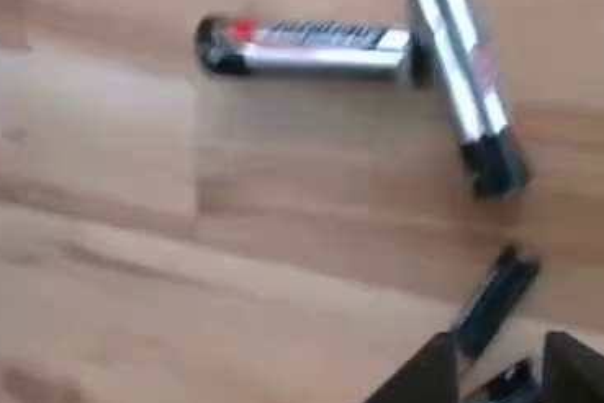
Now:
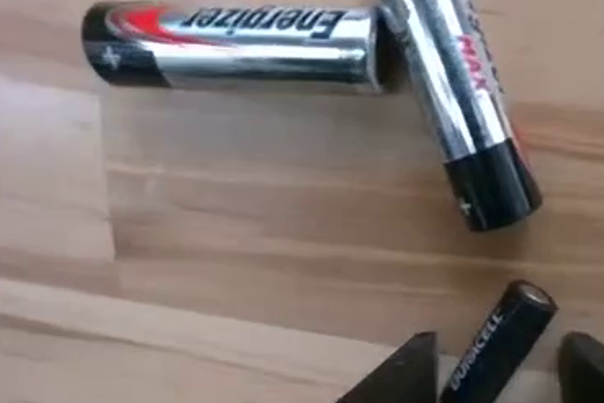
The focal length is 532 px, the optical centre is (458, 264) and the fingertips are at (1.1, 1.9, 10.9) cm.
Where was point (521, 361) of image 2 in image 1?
[511, 308]
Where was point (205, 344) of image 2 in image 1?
[265, 286]
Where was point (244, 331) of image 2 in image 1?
[297, 276]
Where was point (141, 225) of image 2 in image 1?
[220, 188]
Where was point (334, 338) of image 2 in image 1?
[366, 284]
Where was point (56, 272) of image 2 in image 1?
[152, 222]
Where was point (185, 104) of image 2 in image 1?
[264, 94]
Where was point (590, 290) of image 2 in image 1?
[567, 253]
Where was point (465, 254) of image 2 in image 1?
[469, 219]
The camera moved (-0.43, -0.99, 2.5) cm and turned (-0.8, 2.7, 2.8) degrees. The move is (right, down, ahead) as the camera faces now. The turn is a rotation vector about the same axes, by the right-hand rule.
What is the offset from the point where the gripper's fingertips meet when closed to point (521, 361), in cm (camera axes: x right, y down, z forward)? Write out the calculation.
Match in image 1: (511, 308)
Lens distortion: small
Without the rotation = (511, 308) rotated by (0.8, -2.7, -2.8) degrees = (488, 298)
Shift in y = 298 - 361 = -63 px
Pixels from centre = 298 - 264 = 34 px
Depth = (focal length · move down - pixels from centre · move ahead) / shift = (532 · (-0.99) - 34 · 2.5) / (-63) = (-526.68 - 85) / (-63) = -611.68 / (-63) = 9.7 cm
Right of the camera = (x - centre x) · depth / focal length = (521 - 458) · 9.7 / 532 = 1.1 cm
Down from the camera = (y - centre y) · depth / focal length = (361 - 264) · 9.7 / 532 = 1.8 cm
From the fingertips = (right, down, depth) - fingertips = (1.1, 1.8, 9.7) - (1.1, 1.9, 10.9) = (0.0, -0.1, -1.2) cm
Is that point where the fingertips would close? yes
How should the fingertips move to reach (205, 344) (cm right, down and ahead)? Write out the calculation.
Match in image 1: (265, 286)
Lens distortion: small
Without the rotation = (265, 286) rotated by (0.8, -2.7, -2.8) degrees = (237, 289)
Shift in y = 289 - 344 = -55 px
Pixels from centre = 289 - 264 = 25 px
Depth = (focal length · move down - pixels from centre · move ahead) / shift = (532 · (-0.99) - 25 · 2.5) / (-55) = (-526.68 - 62.5) / (-55) = -589.18 / (-55) = 10.7 cm
Right of the camera = (x - centre x) · depth / focal length = (205 - 458) · 10.7 / 532 = -5.1 cm
Down from the camera = (y - centre y) · depth / focal length = (344 - 264) · 10.7 / 532 = 1.6 cm
From the fingertips = (right, down, depth) - fingertips = (-5.1, 1.6, 10.7) - (1.1, 1.9, 10.9) = (-6.2, -0.3, -0.2) cm
Is that point where the fingertips would close? no
